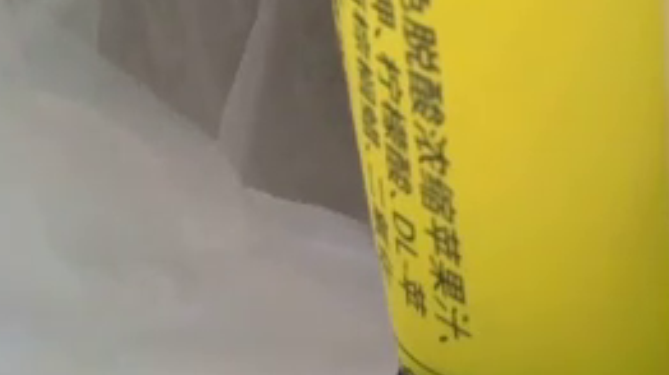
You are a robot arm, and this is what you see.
- Give an estimate of the distance between pixel (x=271, y=218) and pixel (x=116, y=16). Use centimeters. Round it.
- roughly 6 centimeters
- Checking: how far is pixel (x=144, y=276) from my camera right now, in centimeters? Round it.
- roughly 16 centimeters
- Need depth of pixel (x=320, y=230) from the camera. Use centimeters. Round it.
- roughly 20 centimeters
- Report the point-to-point distance between pixel (x=353, y=289) and pixel (x=320, y=230). Use centimeters. Round it.
- roughly 2 centimeters
- Report the depth value at pixel (x=174, y=322). Use centimeters. Round it.
- roughly 16 centimeters
- How far would I have to move to get from pixel (x=108, y=177) to pixel (x=144, y=276) in a straight line, in centimeters? Round it.
- roughly 2 centimeters
- Please tell me the depth of pixel (x=271, y=218) as seen from the camera. Use centimeters. Round it.
- roughly 19 centimeters
